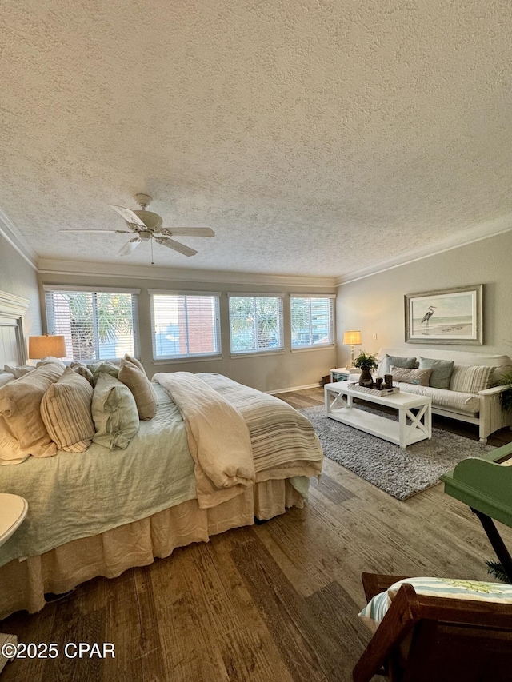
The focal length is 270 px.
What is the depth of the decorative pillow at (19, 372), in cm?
206.2
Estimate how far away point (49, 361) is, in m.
2.44
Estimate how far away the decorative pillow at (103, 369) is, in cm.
222.1
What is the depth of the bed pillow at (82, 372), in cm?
215.0
